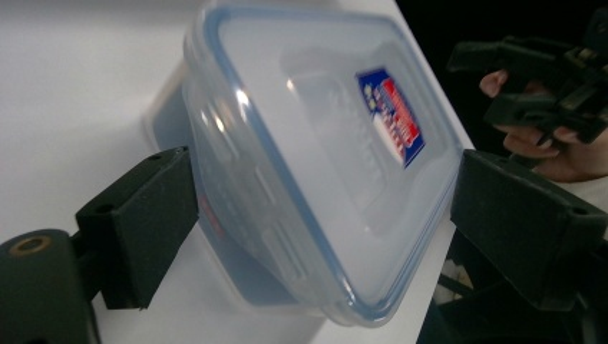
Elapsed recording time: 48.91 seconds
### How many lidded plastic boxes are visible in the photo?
There is one lidded plastic box visible.

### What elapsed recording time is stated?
The stated elapsed recording time is 48.91 seconds.

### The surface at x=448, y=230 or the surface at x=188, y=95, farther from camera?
The surface at x=448, y=230

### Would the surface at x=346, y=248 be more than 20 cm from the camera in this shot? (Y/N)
N

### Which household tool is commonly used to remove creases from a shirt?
A clothes iron

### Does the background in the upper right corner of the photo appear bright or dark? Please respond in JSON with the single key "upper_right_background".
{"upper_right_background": "dark"}

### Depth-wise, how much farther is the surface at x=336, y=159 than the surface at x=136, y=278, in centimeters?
4.7 cm

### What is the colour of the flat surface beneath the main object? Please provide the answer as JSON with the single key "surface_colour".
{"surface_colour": "white"}

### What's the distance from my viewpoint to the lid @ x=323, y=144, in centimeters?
11.2 cm

